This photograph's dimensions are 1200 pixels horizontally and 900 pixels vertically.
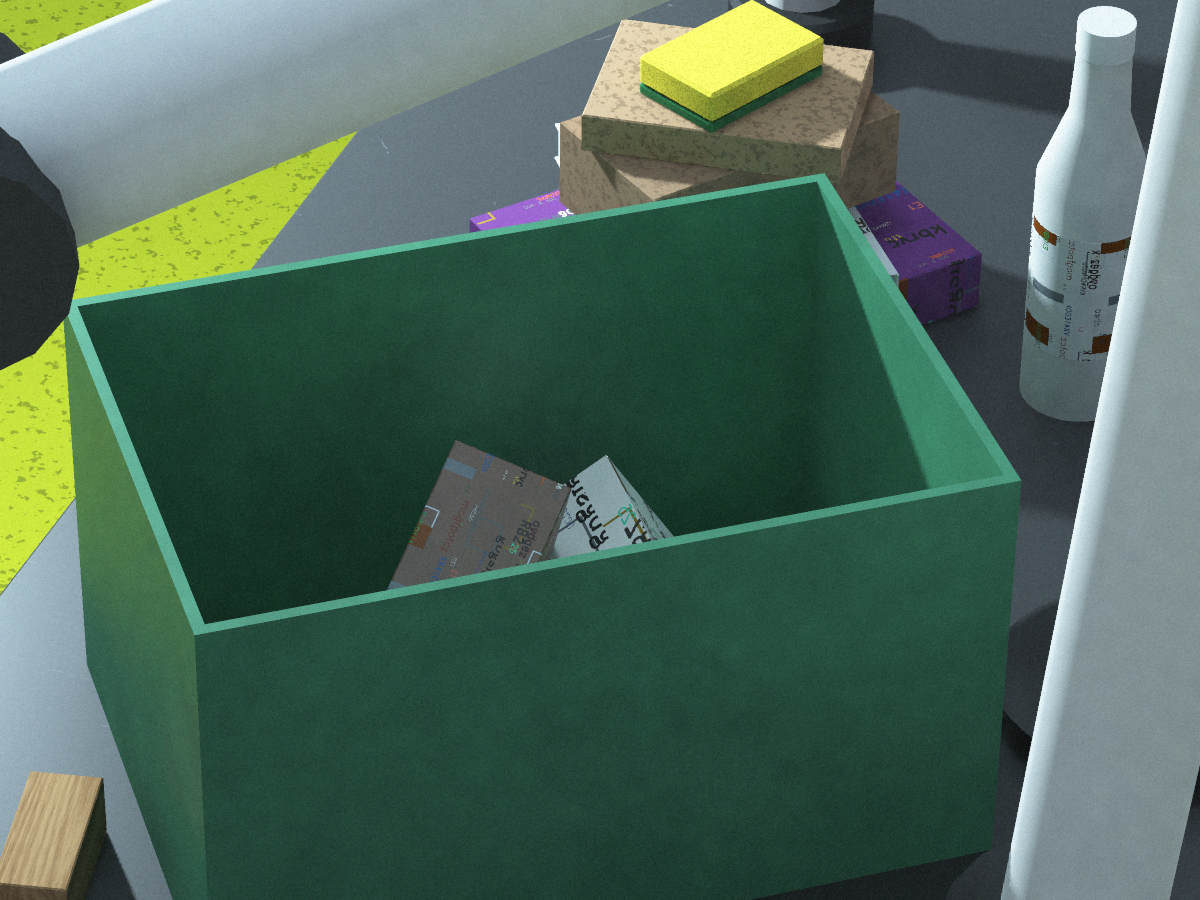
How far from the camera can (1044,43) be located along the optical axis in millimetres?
2853

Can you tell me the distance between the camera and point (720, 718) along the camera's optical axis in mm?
2169

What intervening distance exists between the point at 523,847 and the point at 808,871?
0.488 ft

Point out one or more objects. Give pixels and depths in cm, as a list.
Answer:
- bottle [1083,224]: 247.3 cm

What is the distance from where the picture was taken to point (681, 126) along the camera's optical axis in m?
2.529

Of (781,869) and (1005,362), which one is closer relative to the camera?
(781,869)

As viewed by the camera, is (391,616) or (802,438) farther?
(802,438)

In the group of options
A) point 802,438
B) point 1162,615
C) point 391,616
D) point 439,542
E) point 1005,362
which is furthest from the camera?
point 1005,362

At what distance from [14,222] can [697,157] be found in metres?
0.941

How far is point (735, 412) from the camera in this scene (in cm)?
240.2

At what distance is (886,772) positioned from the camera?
2221 mm

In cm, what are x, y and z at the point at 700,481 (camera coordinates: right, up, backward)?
(5.1, -1.6, -242.1)

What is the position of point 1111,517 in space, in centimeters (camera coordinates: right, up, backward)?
(20.1, -2.7, -188.4)

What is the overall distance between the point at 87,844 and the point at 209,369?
0.771 ft

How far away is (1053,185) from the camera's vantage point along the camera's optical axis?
8.113 ft

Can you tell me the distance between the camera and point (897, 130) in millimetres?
2592

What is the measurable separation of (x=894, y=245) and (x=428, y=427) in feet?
1.239

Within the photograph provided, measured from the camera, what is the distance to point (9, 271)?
5.397 feet
